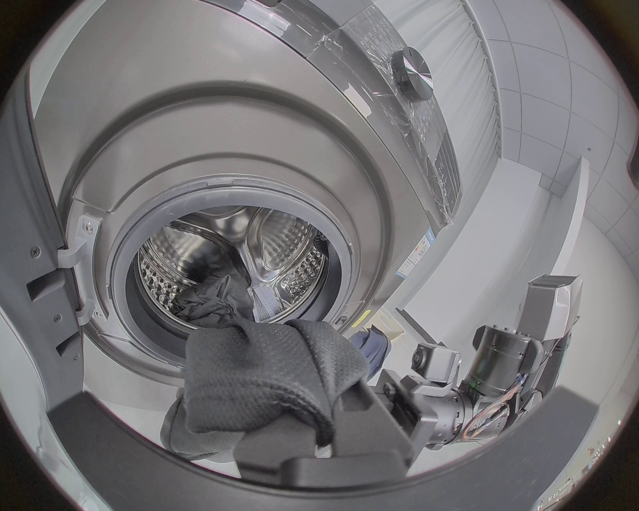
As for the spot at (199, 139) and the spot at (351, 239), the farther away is the spot at (351, 239).
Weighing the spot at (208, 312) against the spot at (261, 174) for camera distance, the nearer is the spot at (261, 174).
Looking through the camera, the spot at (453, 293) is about one thousand eight hundred eighty-four millimetres away.
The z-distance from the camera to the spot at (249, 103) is ninety-six millimetres.
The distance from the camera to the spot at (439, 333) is one thousand nine hundred two millimetres.
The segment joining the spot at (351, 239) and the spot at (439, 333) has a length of two thousand five hundred thirty-one millimetres.
